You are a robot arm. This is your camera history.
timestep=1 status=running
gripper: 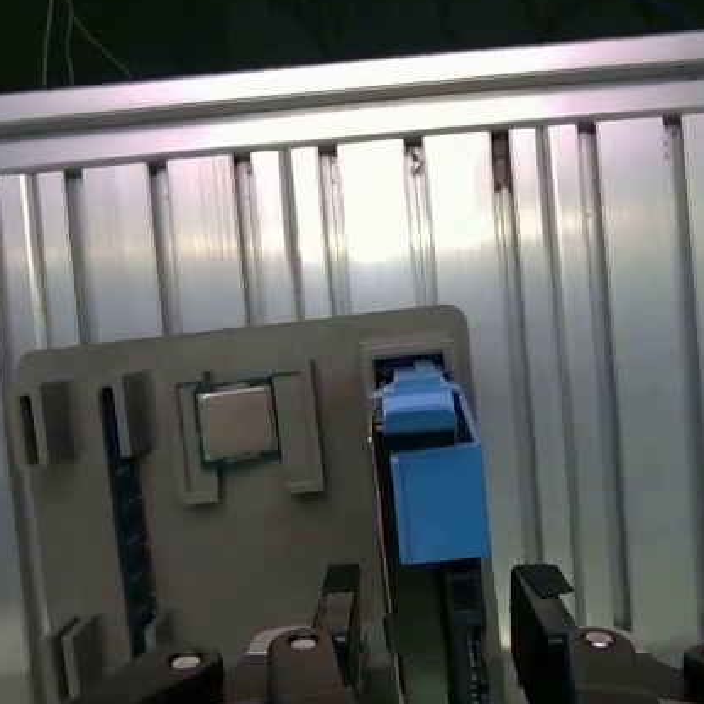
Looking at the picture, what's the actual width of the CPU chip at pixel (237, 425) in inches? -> 1.3 in.
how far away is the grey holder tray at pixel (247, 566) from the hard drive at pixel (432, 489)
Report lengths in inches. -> 7.3 in.
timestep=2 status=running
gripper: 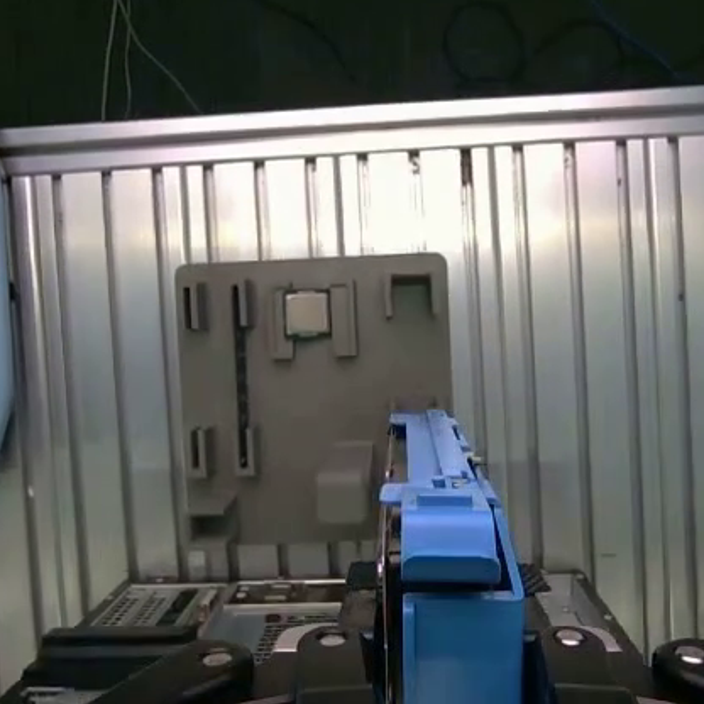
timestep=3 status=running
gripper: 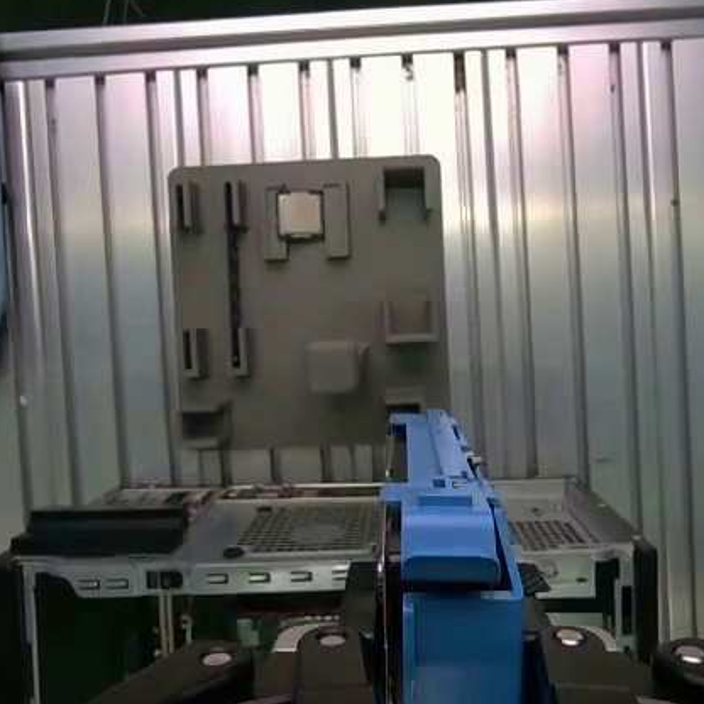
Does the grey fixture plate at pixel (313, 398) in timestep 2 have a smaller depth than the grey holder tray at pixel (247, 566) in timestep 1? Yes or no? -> No.
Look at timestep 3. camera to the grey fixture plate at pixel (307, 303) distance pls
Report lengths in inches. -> 20.2 in.
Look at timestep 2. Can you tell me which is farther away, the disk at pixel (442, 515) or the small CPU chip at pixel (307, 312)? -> The small CPU chip.
